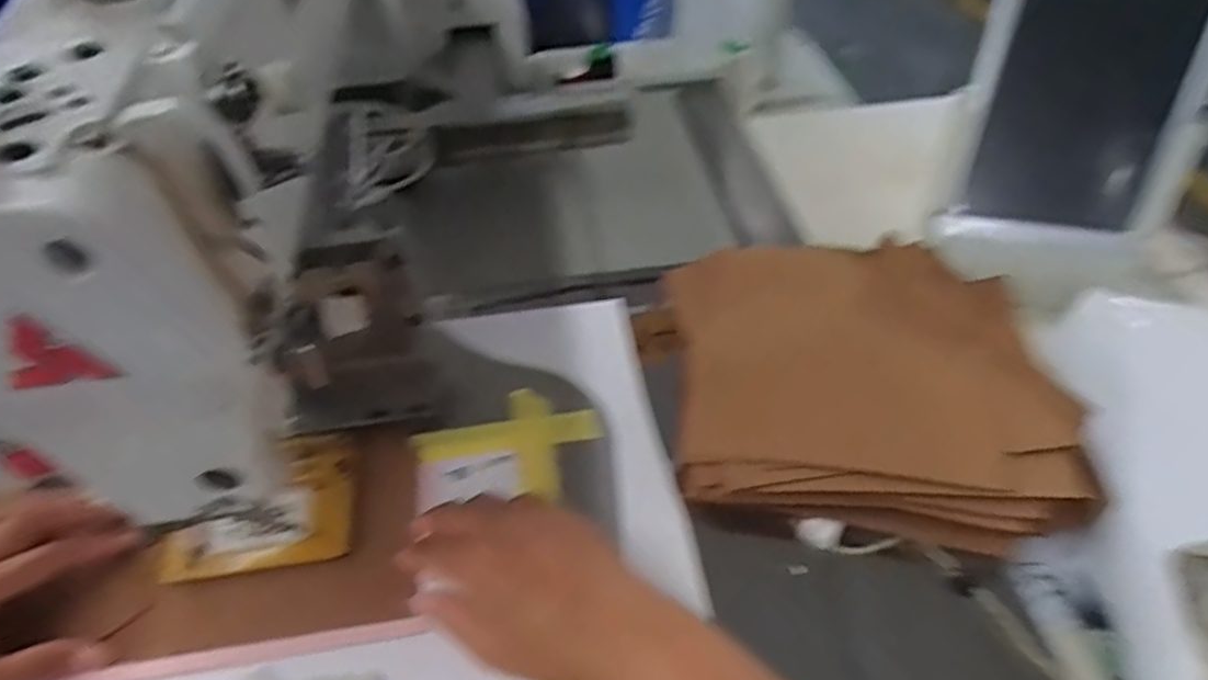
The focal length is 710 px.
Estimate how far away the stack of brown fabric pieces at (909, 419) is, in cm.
49.2
